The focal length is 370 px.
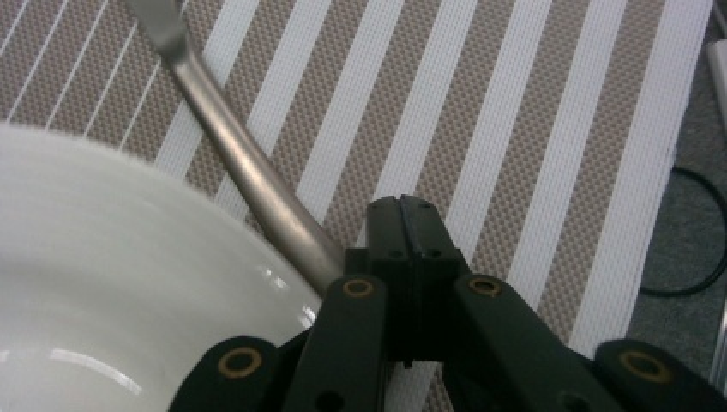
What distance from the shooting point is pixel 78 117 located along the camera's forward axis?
118 millimetres

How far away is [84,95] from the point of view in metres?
0.12

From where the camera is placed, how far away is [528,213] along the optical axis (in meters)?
0.11

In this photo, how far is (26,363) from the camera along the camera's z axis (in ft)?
0.33

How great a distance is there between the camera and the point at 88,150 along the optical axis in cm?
8.1

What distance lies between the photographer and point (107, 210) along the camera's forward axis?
8.2 centimetres

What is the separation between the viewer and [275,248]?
4.17 inches

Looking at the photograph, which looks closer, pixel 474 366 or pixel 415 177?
pixel 474 366

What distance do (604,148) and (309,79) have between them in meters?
0.10

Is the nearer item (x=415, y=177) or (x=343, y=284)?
(x=343, y=284)

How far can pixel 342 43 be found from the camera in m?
0.12

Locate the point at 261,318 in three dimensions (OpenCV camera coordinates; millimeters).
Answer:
(-22, 24, 80)

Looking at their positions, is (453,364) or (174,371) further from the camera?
(174,371)

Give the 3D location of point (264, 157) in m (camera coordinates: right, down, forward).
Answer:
(-0.030, -0.015, 0.115)

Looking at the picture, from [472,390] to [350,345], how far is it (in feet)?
0.08

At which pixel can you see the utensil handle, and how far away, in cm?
(249, 175), 11.2 cm

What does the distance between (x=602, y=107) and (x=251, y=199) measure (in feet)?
0.37

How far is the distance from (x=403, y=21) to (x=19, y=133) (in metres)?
0.11
